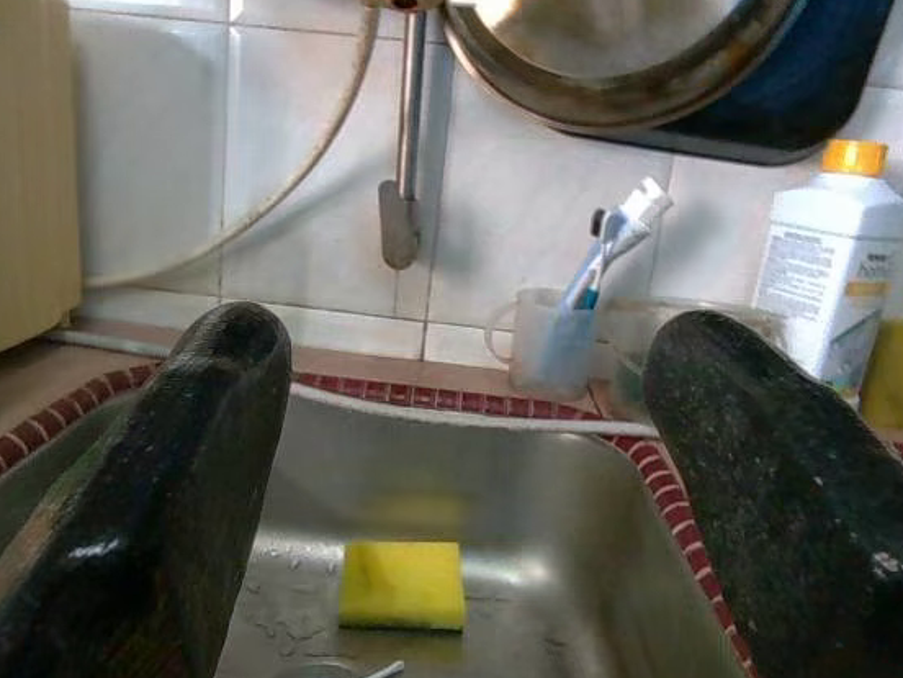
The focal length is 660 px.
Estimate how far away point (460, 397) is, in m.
0.511
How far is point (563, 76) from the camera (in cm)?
45.8
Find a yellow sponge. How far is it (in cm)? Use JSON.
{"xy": [396, 583], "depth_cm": 48.0}
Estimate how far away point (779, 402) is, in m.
0.074
